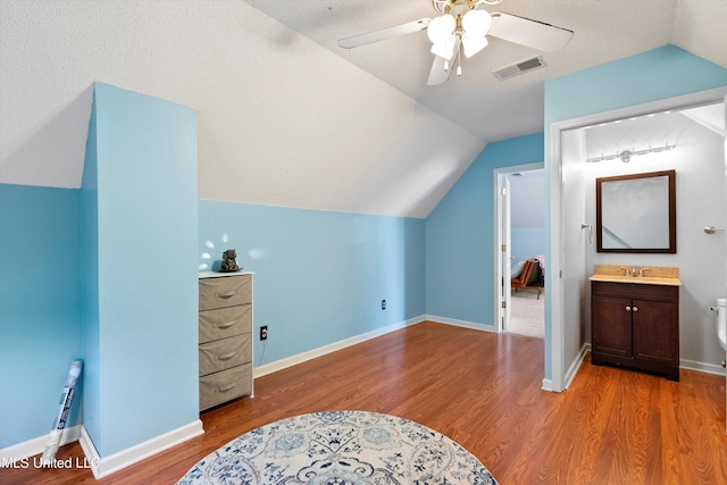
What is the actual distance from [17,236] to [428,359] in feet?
10.4

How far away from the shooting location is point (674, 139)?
10.0 feet

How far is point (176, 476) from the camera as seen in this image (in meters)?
1.66

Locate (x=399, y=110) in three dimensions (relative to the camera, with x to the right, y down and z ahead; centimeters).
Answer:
(32, -118, 296)

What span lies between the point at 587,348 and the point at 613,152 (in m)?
2.05

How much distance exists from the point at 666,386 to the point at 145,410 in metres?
3.68

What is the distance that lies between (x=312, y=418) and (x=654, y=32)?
3.03 meters

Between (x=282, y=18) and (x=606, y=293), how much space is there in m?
3.41

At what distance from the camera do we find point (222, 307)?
229 centimetres

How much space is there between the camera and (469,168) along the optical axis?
4.43 metres

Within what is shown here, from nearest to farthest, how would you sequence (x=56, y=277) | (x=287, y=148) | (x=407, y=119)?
(x=56, y=277) → (x=287, y=148) → (x=407, y=119)

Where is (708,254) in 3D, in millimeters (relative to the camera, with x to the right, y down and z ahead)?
(3037, 110, 2912)

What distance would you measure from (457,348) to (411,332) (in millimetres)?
775

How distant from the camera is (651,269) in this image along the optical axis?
3.18 metres

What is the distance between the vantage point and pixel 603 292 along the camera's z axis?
305 cm

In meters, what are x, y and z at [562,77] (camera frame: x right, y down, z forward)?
(1.56, -1.29, 2.58)

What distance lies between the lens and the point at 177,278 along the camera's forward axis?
1936 millimetres

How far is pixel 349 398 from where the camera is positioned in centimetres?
246

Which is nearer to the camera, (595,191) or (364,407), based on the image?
(364,407)

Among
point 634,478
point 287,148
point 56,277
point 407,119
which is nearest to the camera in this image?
point 634,478

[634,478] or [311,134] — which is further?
[311,134]

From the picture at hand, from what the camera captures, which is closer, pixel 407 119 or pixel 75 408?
pixel 75 408

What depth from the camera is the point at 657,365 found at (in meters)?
2.79
